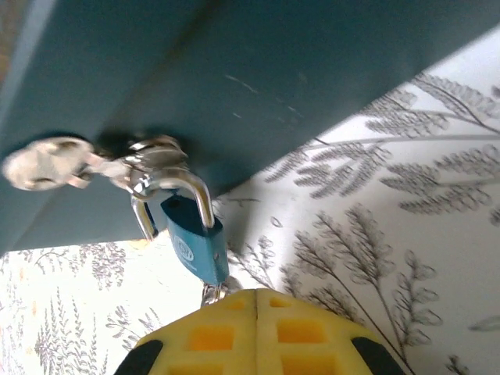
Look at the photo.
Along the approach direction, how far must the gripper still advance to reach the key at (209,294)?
Looks like 2.3 cm.

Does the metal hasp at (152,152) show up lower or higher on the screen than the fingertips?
The metal hasp at (152,152) is higher in the picture.

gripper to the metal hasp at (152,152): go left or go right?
Left, judging by the image.

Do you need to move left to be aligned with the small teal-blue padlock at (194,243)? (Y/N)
Y

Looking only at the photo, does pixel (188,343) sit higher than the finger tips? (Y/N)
N.

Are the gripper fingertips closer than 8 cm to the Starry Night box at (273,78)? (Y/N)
Y

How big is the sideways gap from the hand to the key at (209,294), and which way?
Roughly 1.8 cm to the left for the key at (209,294).

